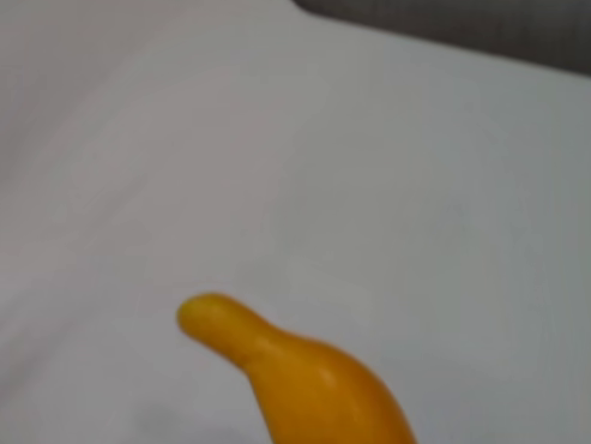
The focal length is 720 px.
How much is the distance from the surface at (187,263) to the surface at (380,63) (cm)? Estimated: 19.9cm.
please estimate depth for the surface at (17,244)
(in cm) Estimated at 43.8cm.
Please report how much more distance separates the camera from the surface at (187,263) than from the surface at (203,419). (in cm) Just about 6.5cm.
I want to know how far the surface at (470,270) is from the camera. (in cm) It's about 37.3cm away.
